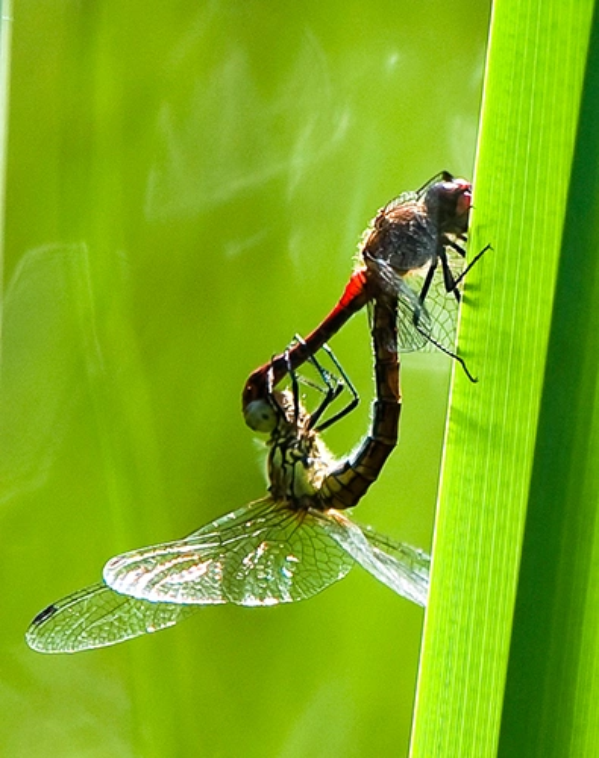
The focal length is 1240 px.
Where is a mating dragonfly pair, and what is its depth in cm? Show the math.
Position in the image: (299, 455)
Endpoints: (76, 651), (467, 182)
Size in the image = sqrt((467 - 76)^2 + (651 - 182)^2) = 611 px
Real size ≈ 6.0 cm
Distance = focal length * real size / size in the image = 1240 * 6.0 / 611 = 12.2 cm
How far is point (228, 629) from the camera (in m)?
0.16
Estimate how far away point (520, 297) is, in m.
0.08
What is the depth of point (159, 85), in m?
0.16
